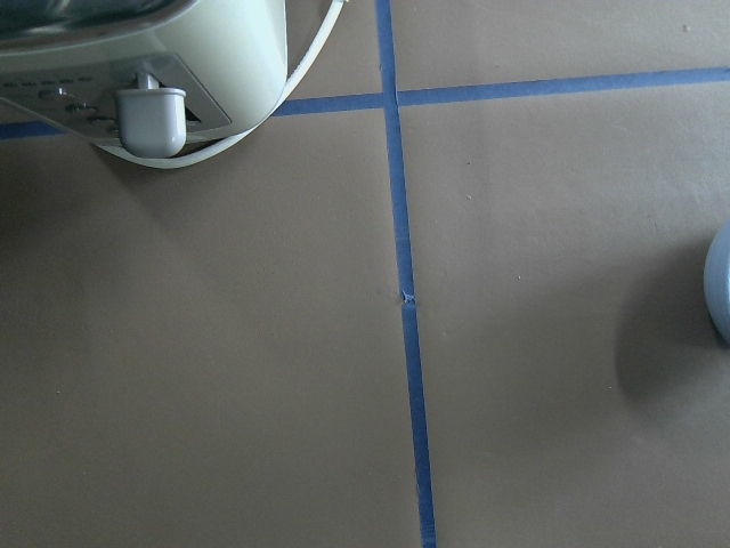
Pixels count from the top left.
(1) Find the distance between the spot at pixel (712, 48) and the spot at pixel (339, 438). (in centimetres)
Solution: Best guess: 36.9 cm.
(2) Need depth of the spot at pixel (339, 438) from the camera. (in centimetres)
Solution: It's 35.9 cm away.
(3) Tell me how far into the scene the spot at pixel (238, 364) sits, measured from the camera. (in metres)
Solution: Estimated at 0.356 m.
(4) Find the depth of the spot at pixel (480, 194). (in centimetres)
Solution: Close to 35.9 cm.
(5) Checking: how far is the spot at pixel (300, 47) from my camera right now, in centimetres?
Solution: Approximately 35.1 cm.
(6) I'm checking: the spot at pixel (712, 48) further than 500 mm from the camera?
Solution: no
